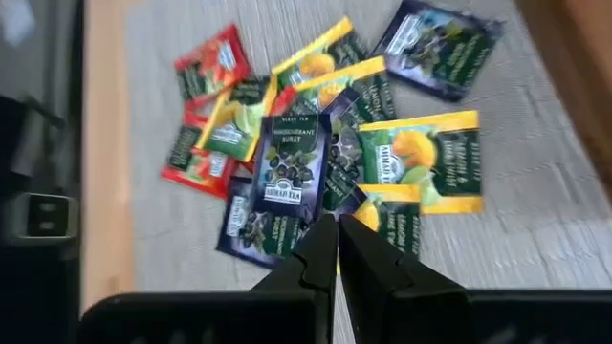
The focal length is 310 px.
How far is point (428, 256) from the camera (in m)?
0.199
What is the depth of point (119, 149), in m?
0.317
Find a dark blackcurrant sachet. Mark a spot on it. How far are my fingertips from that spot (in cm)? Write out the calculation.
Where the fingertips would meet: pixel (341, 226), depth: about 10.9 cm
Dark blackcurrant sachet: pixel (296, 135), depth: about 23.8 cm
Ahead = object depth - fingertip depth = 23.8 - 10.9 = 12.9 cm
Right of the fingertips: about -2.1 cm
Down from the fingertips: about -4.8 cm
Total distance = sqrt(ahead^2 + right^2 + down^2) = sqrt(12.9^2 + (-2.1)^2 + (-4.8)^2) = 13.9 cm
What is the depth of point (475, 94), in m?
0.210
